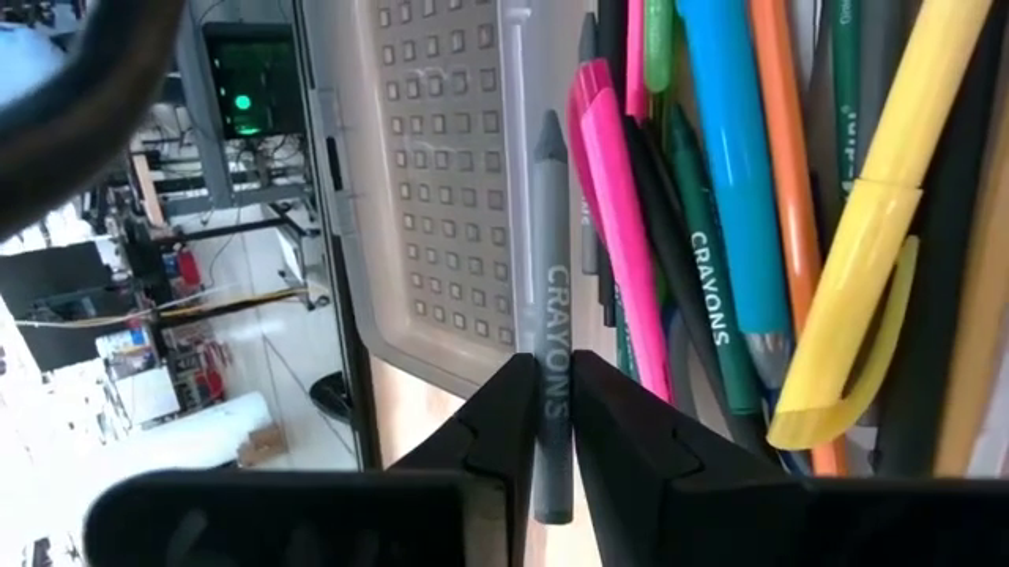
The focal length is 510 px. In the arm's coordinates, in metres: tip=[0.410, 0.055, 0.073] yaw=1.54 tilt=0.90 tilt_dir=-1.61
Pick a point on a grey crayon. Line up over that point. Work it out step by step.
Grey crayon: pixel (551, 378)
Where the gripper would land: (700, 314)
Offset right in the picture ≈ 0.006 m (measured parallel to the ground, though from here the point appears left of the landing spot)
Offset up in the picture ≈ 0.005 m (measured parallel to the ground, though from here the point appears below the landing spot)
Picture right, in the arm's axes = (cos(yaw), sin(yaw)) = (cos(1.54), sin(1.54)) = (0.031, 1.000)
Picture up, in the arm's axes = (-sin(yaw), cos(yaw)) = (-1.000, 0.031)
Move = offset right × picture right + offset up × picture up = 0.006 × (0.031, 1.000) + 0.005 × (-1.000, 0.031) = (-0.005, 0.006) m
New position = tip + move = (0.410, 0.055) + (-0.005, 0.006) = (0.405, 0.061) m
Length of the move = √((-0.005)² + 0.006²) = 0.008 m
Lined up before moving (within 0.02 m)? 0.008 < 0.02, so yes
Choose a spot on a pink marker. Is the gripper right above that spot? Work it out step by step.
Pink marker: pixel (623, 237)
Where the gripper would land: (700, 314)
Offset right in the picture ≈ -0.023 m
Offset up in the picture ≈ 0.019 m
Picture right, in the arm's axes = (cos(yaw), sin(yaw)) = (cos(1.54), sin(1.54)) = (0.031, 1.000)
Picture up, in the arm's axes = (-sin(yaw), cos(yaw)) = (-1.000, 0.031)
Move = offset right × picture right + offset up × picture up = -0.023 × (0.031, 1.000) + 0.019 × (-1.000, 0.031) = (-0.020, -0.022) m
New position = tip + move = (0.410, 0.055) + (-0.020, -0.022) = (0.390, 0.033) m
Length of the move = √((-0.020)² + (-0.022)²) = 0.030 m
Lined up (within 0.02 m)? 0.030 ≥ 0.02, so no
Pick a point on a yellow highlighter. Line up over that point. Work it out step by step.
Yellow highlighter: pixel (860, 237)
Where the gripper would land: (700, 314)
Offset right in the picture ≈ 0.036 m
Offset up in the picture ≈ 0.030 m
Picture right, in the arm's axes = (cos(yaw), sin(yaw)) = (cos(1.54), sin(1.54)) = (0.031, 1.000)
Picture up, in the arm's axes = (-sin(yaw), cos(yaw)) = (-1.000, 0.031)
Move = offset right × picture right + offset up × picture up = 0.036 × (0.031, 1.000) + 0.030 × (-1.000, 0.031) = (-0.029, 0.037) m
New position = tip + move = (0.410, 0.055) + (-0.029, 0.037) = (0.381, 0.092) m
Length of the move = √((-0.029)² + 0.037²) = 0.047 m
Lined up before moving (within 0.02 m)? 0.047 ≥ 0.02, so no
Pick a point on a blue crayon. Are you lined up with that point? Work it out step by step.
Blue crayon: pixel (729, 158)
Where the gripper would land: (700, 314)
Offset right in the picture ≈ 0.004 m
Offset up in the picture ≈ 0.043 m
Picture right, in the arm's axes = (cos(yaw), sin(yaw)) = (cos(1.54), sin(1.54)) = (0.031, 1.000)
Picture up, in the arm's axes = (-sin(yaw), cos(yaw)) = (-1.000, 0.031)
Move = offset right × picture right + offset up × picture up = 0.004 × (0.031, 1.000) + 0.043 × (-1.000, 0.031) = (-0.043, 0.005) m
New position = tip + move = (0.410, 0.055) + (-0.043, 0.005) = (0.367, 0.060) m
Length of the move = √((-0.043)² + 0.005²) = 0.043 m
Lined up (within 0.02 m)? 0.043 ≥ 0.02, so no
